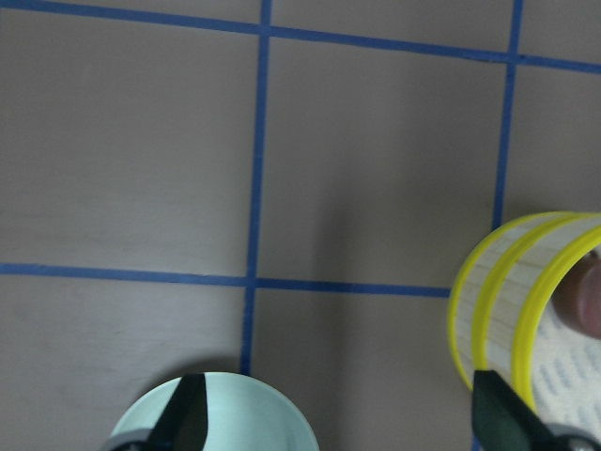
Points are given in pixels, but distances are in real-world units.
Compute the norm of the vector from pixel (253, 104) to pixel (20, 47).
215 millimetres
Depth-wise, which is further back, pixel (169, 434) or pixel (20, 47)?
Pixel (20, 47)
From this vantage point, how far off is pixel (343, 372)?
432 millimetres
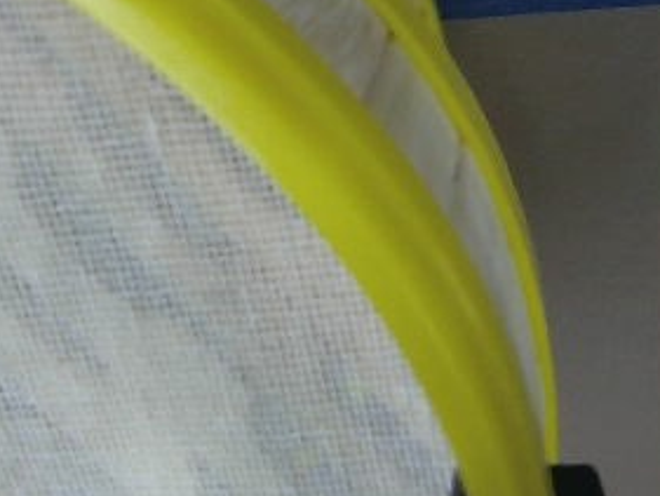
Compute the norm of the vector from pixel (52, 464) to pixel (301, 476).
37 millimetres
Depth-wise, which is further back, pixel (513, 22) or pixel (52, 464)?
Pixel (513, 22)
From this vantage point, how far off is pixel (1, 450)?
169 millimetres
